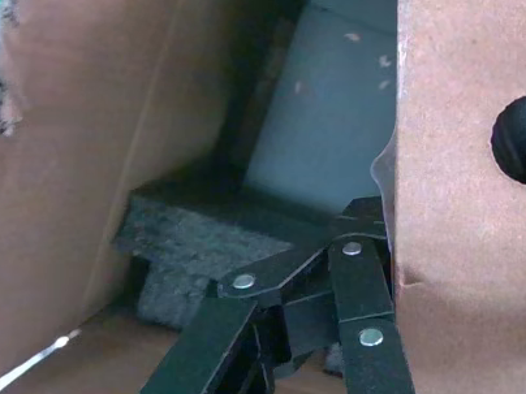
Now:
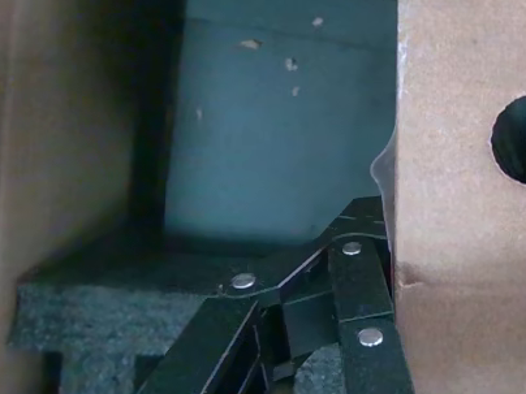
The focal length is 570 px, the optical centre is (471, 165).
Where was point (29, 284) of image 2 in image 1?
[140, 196]
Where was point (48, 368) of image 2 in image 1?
[138, 272]
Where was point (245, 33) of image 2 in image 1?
[352, 26]
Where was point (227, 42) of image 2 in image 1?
[335, 31]
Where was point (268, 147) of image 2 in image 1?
[350, 129]
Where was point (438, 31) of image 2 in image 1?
moved
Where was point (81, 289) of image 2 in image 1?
[180, 211]
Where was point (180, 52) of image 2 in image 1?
[294, 32]
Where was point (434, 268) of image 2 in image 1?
moved
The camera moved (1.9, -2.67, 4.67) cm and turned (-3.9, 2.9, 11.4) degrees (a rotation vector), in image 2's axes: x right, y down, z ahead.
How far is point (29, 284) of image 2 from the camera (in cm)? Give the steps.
In image 1: (140, 196)
Lens distortion: too large to triangulate
Depth by eye ≈ 32.2 cm
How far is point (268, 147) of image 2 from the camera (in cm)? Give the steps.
In image 1: (350, 129)
Lens distortion: small
Corrected for the turn = (350, 129) rotated by (3.9, -2.9, -11.4) degrees = (310, 117)
Parallax in x = 310 - 268 = 42 px
Pixels from centre = 310 - 471 = -161 px
Depth = (focal length · move right - pixels from centre · move ahead) / parallax = (570 · 1.9 - (-161) · 4.67) / 42 = (1083 - (-751.87)) / 42 = 1834.87 / 42 = 43.7 cm
